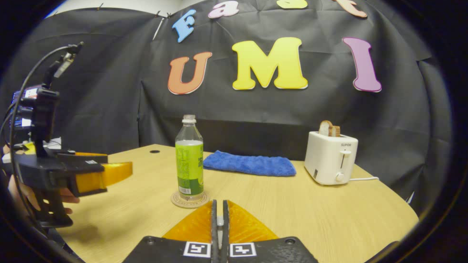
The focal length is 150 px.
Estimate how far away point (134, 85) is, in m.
0.957
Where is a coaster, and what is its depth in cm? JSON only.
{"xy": [190, 204], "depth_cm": 30.5}
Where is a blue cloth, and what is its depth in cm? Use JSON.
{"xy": [251, 165], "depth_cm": 55.2}
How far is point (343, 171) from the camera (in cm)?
33.3
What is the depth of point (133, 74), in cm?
93.6
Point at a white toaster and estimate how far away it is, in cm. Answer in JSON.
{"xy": [330, 150], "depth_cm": 35.4}
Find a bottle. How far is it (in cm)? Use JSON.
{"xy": [188, 143], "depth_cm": 29.3}
